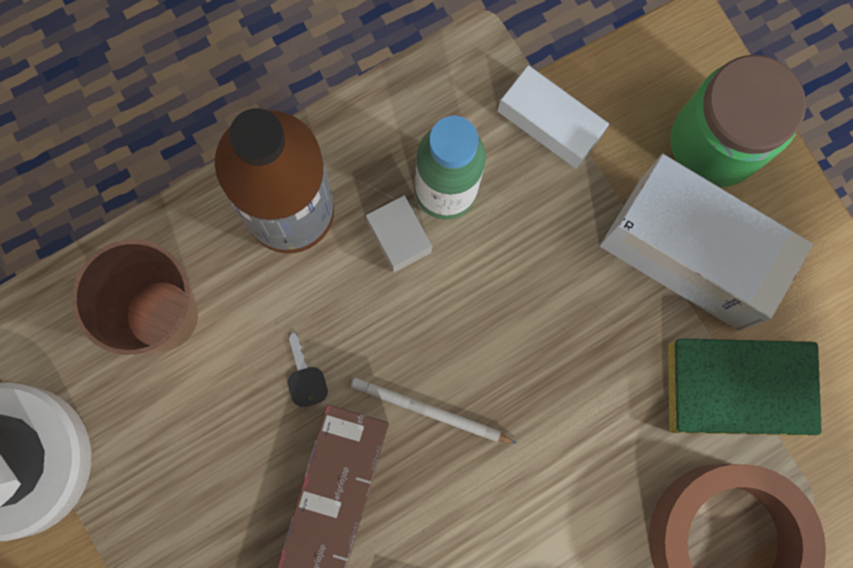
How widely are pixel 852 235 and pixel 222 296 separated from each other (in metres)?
0.462

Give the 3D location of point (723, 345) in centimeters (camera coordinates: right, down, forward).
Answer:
(20.6, 4.3, 74.7)

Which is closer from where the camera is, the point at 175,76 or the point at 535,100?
the point at 535,100

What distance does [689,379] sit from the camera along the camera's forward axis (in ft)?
2.435

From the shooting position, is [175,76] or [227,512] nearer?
[227,512]

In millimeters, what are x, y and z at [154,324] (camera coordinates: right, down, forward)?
(-193, 29, 762)

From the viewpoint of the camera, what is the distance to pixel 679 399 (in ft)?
2.427

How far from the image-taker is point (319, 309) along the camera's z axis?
771 mm

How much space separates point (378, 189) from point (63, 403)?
267 millimetres

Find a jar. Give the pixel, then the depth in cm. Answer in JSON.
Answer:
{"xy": [738, 120], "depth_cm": 70.3}

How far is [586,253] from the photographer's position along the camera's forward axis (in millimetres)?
782

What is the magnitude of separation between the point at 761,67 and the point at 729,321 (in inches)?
7.07

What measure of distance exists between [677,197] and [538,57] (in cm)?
96.5

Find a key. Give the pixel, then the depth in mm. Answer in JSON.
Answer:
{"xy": [305, 379], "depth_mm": 758}

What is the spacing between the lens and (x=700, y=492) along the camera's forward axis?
2.324 feet

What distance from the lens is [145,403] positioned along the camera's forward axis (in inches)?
29.79

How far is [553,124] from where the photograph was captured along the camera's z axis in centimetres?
76.8

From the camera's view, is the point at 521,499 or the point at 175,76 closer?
the point at 521,499

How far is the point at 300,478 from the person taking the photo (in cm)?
75.1
